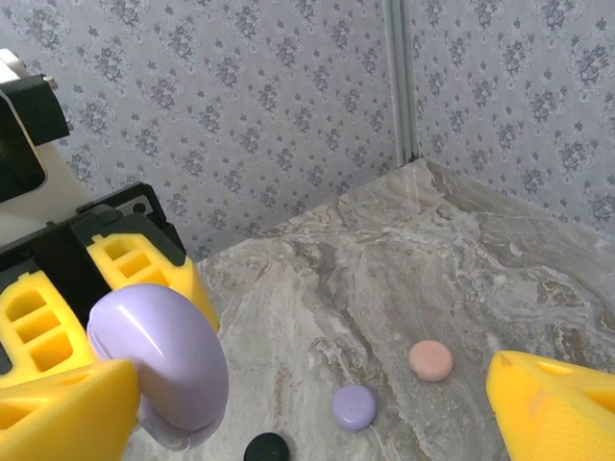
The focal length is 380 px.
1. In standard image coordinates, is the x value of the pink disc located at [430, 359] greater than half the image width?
Yes
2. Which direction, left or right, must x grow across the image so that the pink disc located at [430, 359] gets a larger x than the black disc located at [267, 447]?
Right
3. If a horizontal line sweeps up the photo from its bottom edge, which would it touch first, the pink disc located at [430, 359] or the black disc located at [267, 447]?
The black disc
